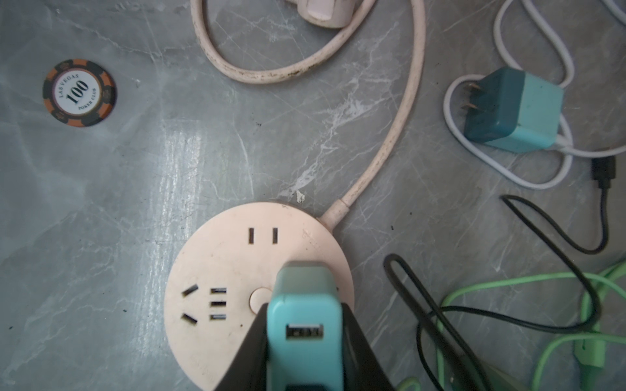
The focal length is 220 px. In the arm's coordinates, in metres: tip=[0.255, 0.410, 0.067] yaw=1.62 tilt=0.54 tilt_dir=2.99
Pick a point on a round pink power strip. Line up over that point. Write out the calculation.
Round pink power strip: at (231, 258)
Spot straight below the gripper: (307, 315)
Error right in the image ≈ -0.038 m
Error up in the image ≈ 0.018 m
Image right, in the arm's axes = (cos(yaw), sin(yaw)) = (cos(1.62), sin(1.62)) = (-0.049, 0.999)
Image up, in the arm's axes = (-sin(yaw), cos(yaw)) = (-0.999, -0.049)
Move = error right * image right + error up * image up = -0.038 * (-0.049, 0.999) + 0.018 * (-0.999, -0.049) = (-0.016, -0.039) m
Goal = tip + move = (0.255, 0.410) + (-0.016, -0.039) = (0.239, 0.371) m
Distance to move = sqrt((-0.016)^2 + (-0.039)^2) = 0.042 m
Lined up already (within 0.02 m)? 0.042 >= 0.02, so no
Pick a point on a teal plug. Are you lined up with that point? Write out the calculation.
Teal plug: at (516, 102)
Spot straight below the gripper: (307, 315)
Error right in the image ≈ 0.132 m
Error up in the image ≈ 0.106 m
Image right, in the arm's axes = (cos(yaw), sin(yaw)) = (cos(1.62), sin(1.62)) = (-0.049, 0.999)
Image up, in the arm's axes = (-sin(yaw), cos(yaw)) = (-0.999, -0.049)
Move = error right * image right + error up * image up = 0.132 * (-0.049, 0.999) + 0.106 * (-0.999, -0.049) = (-0.112, 0.127) m
Goal = tip + move = (0.255, 0.410) + (-0.112, 0.127) = (0.143, 0.537) m
Distance to move = sqrt((-0.112)^2 + 0.127^2) = 0.169 m
Lined up (within 0.02 m)? 0.169 >= 0.02, so no
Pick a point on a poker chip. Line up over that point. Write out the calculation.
Poker chip: at (79, 86)
Spot straight below the gripper: (307, 315)
Error right in the image ≈ -0.139 m
Error up in the image ≈ 0.113 m
Image right, in the arm's axes = (cos(yaw), sin(yaw)) = (cos(1.62), sin(1.62)) = (-0.049, 0.999)
Image up, in the arm's axes = (-sin(yaw), cos(yaw)) = (-0.999, -0.049)
Move = error right * image right + error up * image up = -0.139 * (-0.049, 0.999) + 0.113 * (-0.999, -0.049) = (-0.106, -0.144) m
Goal = tip + move = (0.255, 0.410) + (-0.106, -0.144) = (0.149, 0.266) m
Distance to move = sqrt((-0.106)^2 + (-0.144)^2) = 0.179 m
Lined up already (within 0.02 m)? 0.179 >= 0.02, so no
